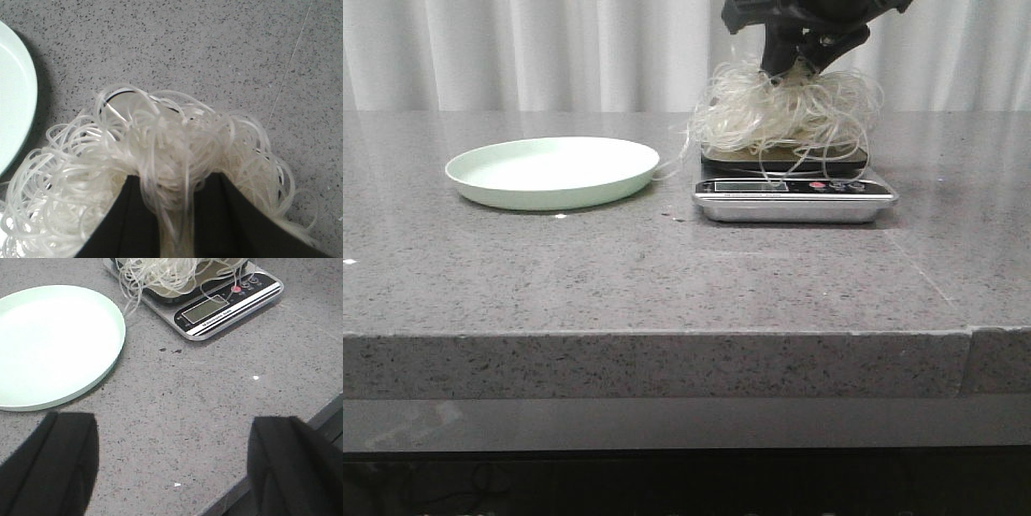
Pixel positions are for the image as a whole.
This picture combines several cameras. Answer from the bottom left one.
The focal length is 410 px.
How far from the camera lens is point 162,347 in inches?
17.77

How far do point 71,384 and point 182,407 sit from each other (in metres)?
0.112

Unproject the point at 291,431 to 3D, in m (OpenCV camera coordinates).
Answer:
(0.031, 0.011, 0.106)

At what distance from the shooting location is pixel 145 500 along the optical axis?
1.130 ft

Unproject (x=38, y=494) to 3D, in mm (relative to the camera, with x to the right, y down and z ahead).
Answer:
(-26, 21, 84)

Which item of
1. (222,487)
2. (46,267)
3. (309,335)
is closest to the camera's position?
(222,487)

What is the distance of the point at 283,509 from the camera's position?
0.285ft

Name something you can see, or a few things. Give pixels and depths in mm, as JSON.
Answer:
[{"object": "plate", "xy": [36, 348], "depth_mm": 452}]

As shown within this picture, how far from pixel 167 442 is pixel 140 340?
13.5cm

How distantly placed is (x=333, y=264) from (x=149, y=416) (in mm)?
336

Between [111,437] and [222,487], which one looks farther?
[111,437]

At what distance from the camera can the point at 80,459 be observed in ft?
0.314

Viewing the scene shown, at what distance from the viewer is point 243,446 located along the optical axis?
1.216 ft

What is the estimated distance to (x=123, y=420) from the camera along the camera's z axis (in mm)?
393

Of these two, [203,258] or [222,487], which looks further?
[203,258]

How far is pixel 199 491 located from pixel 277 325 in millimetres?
220

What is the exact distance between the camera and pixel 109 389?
417 mm

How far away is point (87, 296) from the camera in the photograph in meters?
0.489
